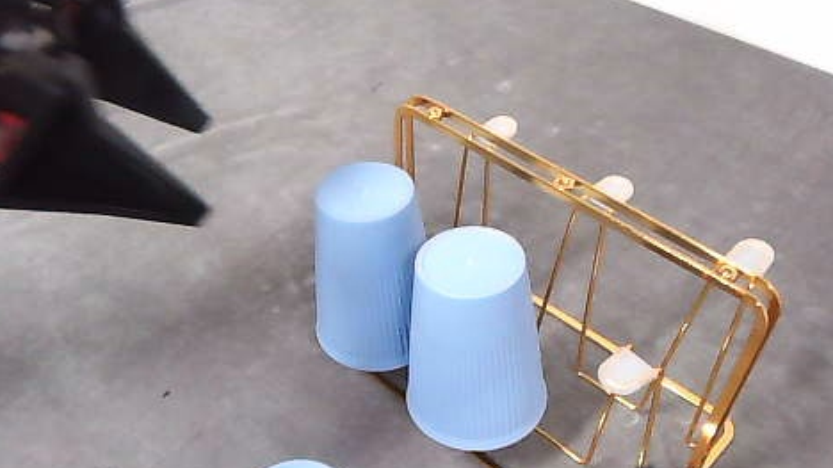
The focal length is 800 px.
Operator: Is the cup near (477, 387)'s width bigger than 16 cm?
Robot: No
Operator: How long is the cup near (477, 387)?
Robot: The true length of the cup near (477, 387), not its pixel size, is 12 cm.
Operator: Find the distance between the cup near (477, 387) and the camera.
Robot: The camera depth at the cup near (477, 387) is 42 cm.
